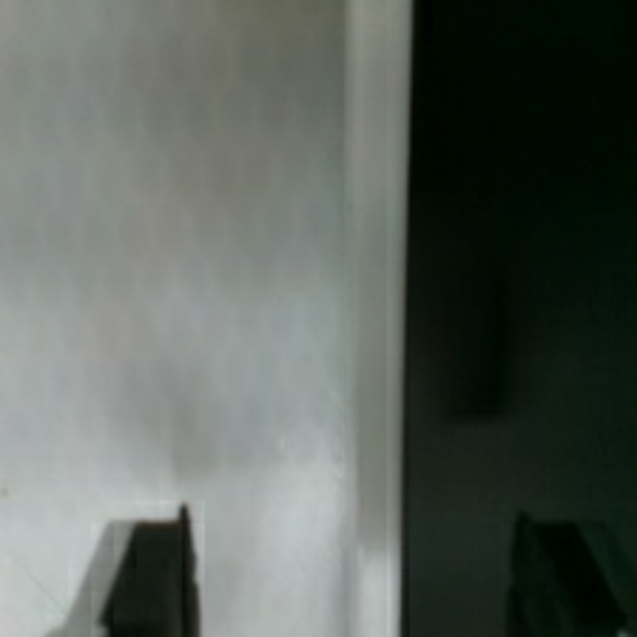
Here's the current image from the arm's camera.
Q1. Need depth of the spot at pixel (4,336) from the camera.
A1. 4.4 inches.

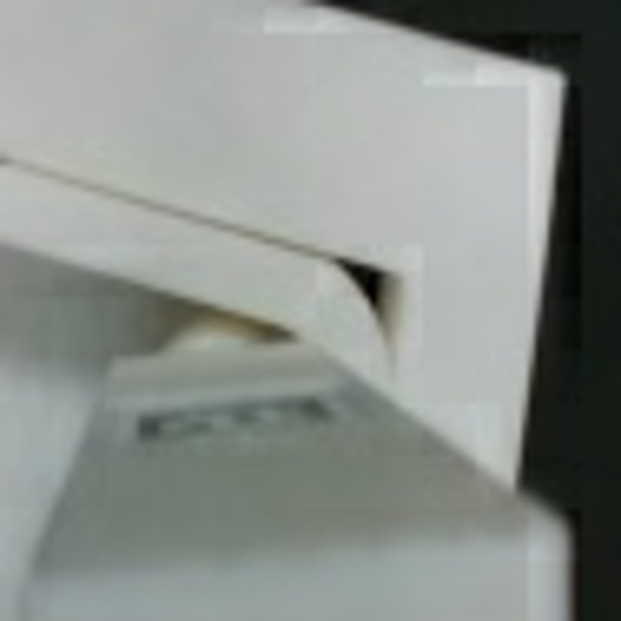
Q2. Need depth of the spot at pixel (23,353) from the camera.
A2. 7.2 inches.

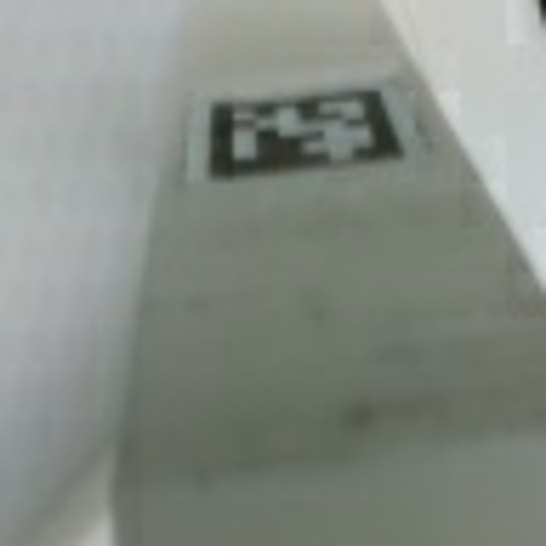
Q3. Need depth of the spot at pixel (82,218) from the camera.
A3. 7.6 inches.

